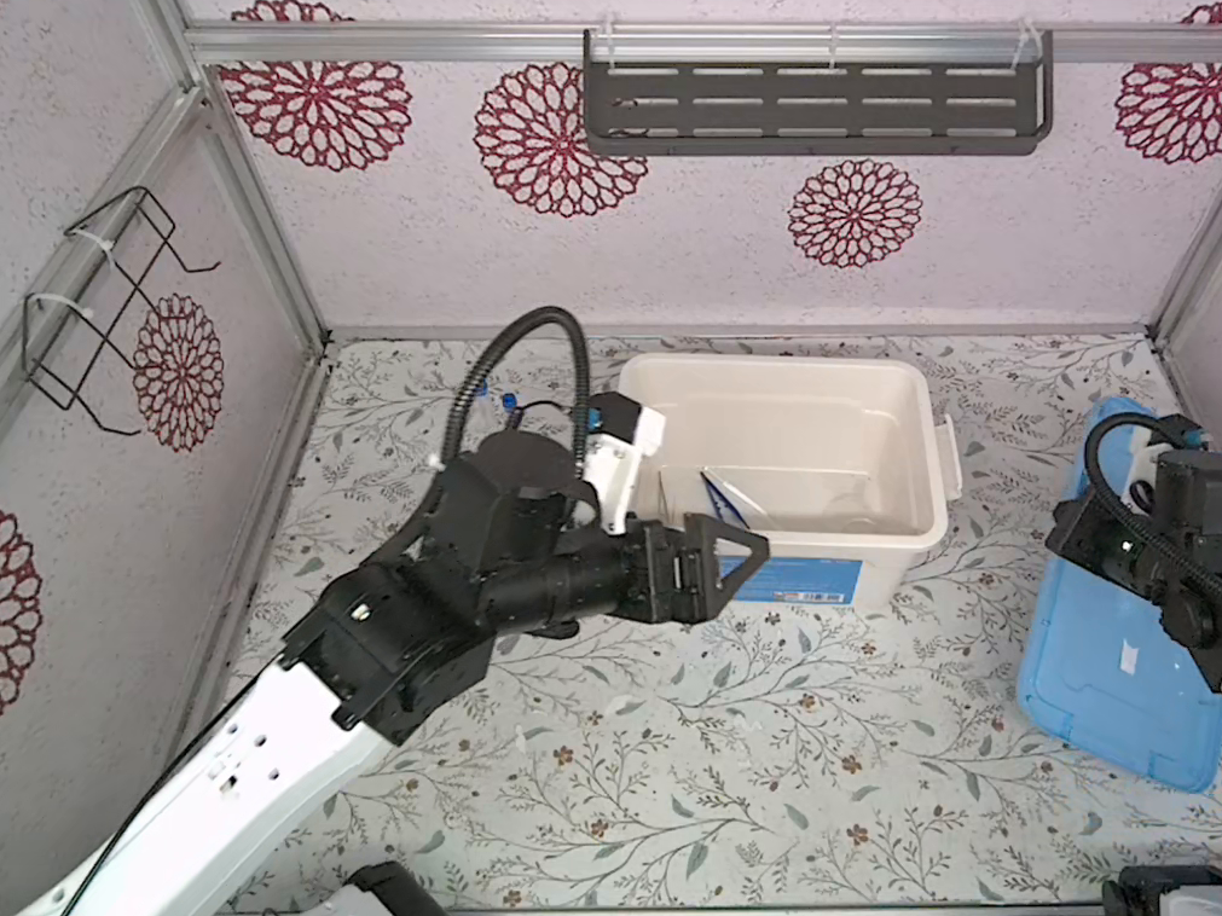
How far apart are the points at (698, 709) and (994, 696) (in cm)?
30.2
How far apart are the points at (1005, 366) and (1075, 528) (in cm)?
51.1
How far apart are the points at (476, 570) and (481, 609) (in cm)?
2.7
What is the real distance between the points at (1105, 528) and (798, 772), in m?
0.369
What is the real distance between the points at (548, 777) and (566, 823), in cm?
4.7
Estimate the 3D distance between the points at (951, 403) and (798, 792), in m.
0.541
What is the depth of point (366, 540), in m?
1.031
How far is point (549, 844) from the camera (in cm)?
82.4
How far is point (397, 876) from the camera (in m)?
0.684
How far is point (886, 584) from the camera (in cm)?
91.7
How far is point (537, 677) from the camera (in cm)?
92.5
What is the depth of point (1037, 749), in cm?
87.8
